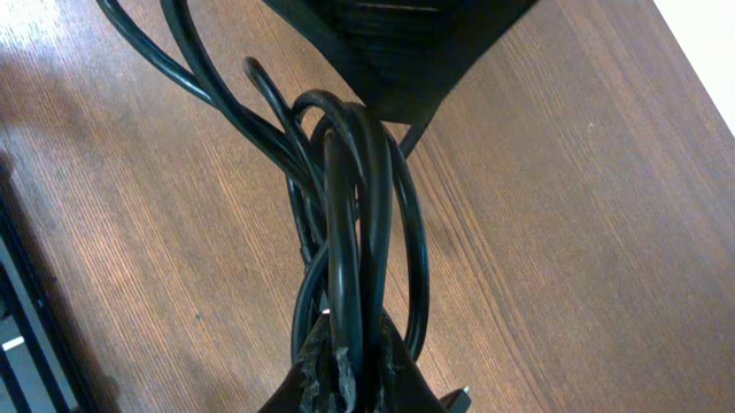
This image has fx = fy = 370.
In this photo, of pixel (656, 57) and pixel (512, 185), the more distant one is pixel (656, 57).
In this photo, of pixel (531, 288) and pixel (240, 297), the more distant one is pixel (531, 288).
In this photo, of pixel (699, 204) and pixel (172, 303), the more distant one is pixel (699, 204).
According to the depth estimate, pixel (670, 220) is 43.4 cm from the camera.
